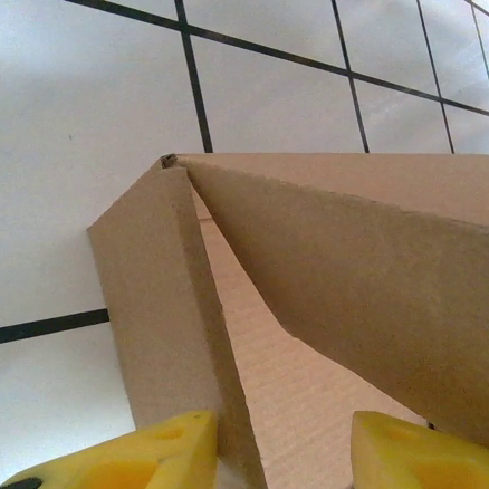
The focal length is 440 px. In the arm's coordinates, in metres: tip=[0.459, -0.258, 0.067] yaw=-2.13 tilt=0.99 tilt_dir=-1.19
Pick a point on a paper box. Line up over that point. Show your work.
Paper box: at (463, 281)
Going straight down, the gripper lands at: (283, 431)
Error right in the image ≈ -0.006 m (measured parallel to the ground, though from here the point appears right of the landing spot)
Error up in the image ≈ 0.023 m
Image right, in the arm's axes = (cos(yaw), sin(yaw)) = (cos(-2.13), sin(-2.13)) = (-0.531, -0.848)
Image up, in the arm's axes = (-sin(yaw), cos(yaw)) = (0.848, -0.531)
Move = error right * image right + error up * image up = -0.006 * (-0.531, -0.848) + 0.023 * (0.848, -0.531) = (0.023, -0.007) m
Target = tip + move = (0.459, -0.258) + (0.023, -0.007) = (0.482, -0.265) m
Length of the move = sqrt(0.023^2 + (-0.007)^2) = 0.024 m
Lined up before the move (within 0.02 m)? 0.024 >= 0.02, so no
